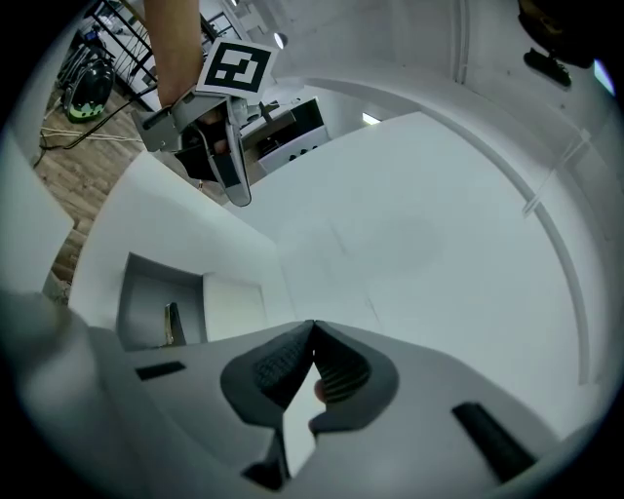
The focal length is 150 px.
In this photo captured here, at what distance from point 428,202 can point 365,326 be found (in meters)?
0.58

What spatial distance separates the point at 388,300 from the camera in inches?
18.71

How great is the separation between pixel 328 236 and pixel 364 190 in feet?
0.96

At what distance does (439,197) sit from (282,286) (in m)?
0.80

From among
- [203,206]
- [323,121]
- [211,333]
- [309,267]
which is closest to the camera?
[211,333]

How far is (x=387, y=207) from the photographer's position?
598 millimetres

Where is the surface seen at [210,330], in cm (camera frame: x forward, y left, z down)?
(17.1, 15.0, 11.7)

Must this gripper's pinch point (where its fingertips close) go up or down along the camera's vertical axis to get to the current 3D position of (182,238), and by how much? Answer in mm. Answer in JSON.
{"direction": "up", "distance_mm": 78}

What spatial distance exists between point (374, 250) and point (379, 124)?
98.4 centimetres

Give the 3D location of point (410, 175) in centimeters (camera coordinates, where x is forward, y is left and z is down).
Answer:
(61.0, -47.7, -36.7)

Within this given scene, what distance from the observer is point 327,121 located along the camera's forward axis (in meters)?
3.62

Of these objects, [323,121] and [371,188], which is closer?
[371,188]

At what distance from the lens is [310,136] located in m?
4.04

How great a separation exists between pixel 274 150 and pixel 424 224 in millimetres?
5141

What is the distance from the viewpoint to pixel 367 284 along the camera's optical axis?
0.52 m

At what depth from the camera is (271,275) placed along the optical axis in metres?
0.55

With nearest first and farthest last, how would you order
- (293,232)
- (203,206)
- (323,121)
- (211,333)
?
(211,333) → (203,206) → (293,232) → (323,121)

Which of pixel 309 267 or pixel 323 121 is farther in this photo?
pixel 323 121

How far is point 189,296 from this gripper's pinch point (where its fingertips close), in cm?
24.5

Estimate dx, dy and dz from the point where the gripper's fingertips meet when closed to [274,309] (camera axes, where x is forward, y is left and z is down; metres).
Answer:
(0.360, 0.128, 0.147)

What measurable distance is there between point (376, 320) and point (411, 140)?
39.92 inches

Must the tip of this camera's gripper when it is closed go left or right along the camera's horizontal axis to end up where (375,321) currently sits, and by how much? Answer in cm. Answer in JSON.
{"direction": "right", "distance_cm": 22.1}

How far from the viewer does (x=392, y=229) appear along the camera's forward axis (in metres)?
0.56

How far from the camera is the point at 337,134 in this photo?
3.87m

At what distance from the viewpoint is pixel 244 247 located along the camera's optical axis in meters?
0.47

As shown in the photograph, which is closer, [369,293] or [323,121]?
[369,293]

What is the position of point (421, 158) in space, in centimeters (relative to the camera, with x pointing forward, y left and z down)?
(62.1, -58.3, -49.9)
